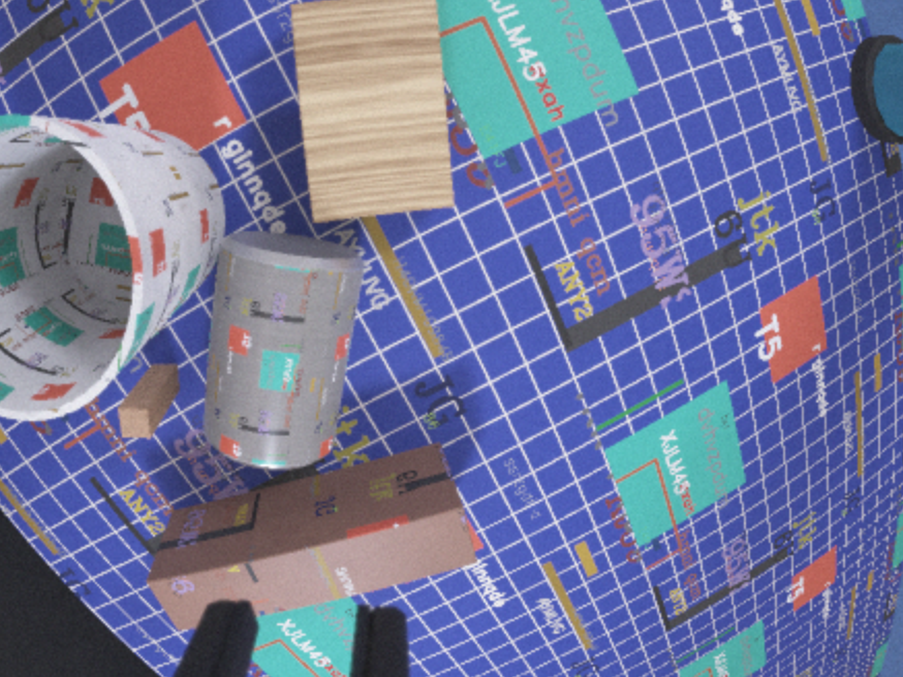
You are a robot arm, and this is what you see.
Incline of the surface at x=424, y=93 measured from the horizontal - 0 deg
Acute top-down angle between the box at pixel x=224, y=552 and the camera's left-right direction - 12 deg
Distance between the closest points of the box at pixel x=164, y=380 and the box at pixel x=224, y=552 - 81 mm
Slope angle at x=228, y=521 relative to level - 90 deg
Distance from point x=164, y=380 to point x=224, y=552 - 103 mm
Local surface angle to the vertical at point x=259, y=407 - 84 deg
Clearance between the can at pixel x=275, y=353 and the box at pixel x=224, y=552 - 37 mm
